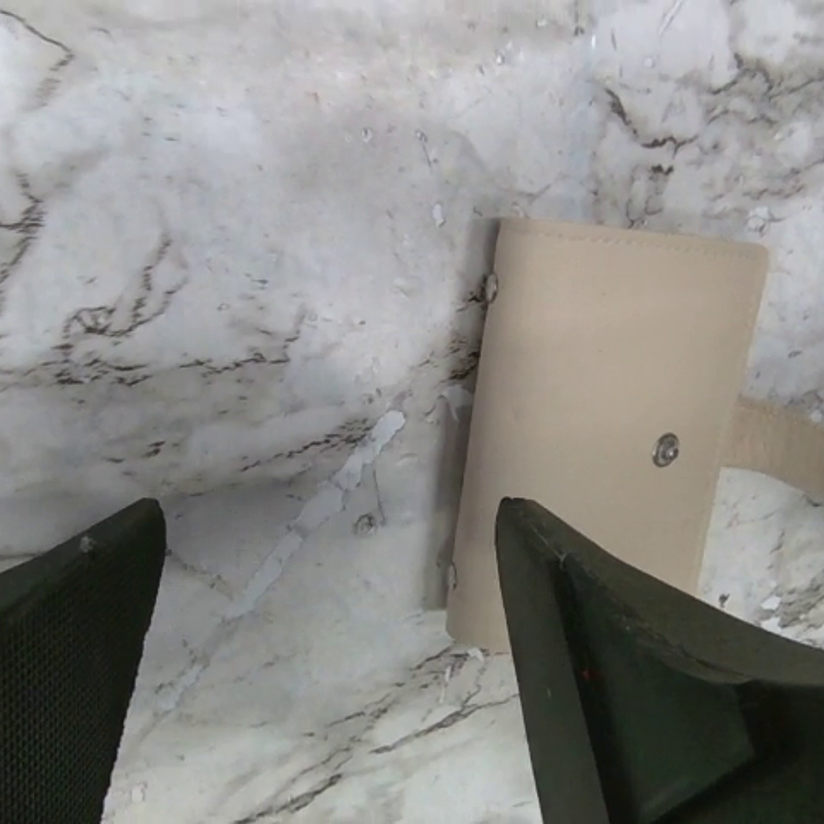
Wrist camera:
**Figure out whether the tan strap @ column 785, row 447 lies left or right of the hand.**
right

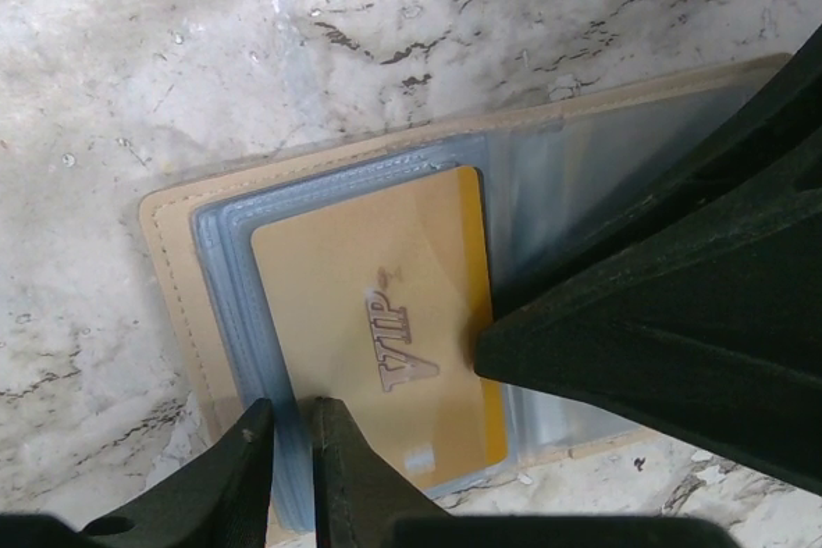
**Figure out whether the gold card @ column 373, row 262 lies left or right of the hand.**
right

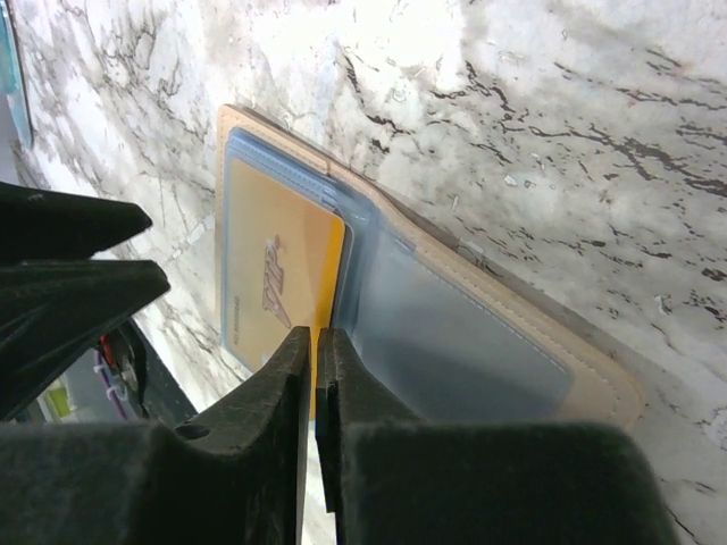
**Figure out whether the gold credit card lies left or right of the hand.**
left

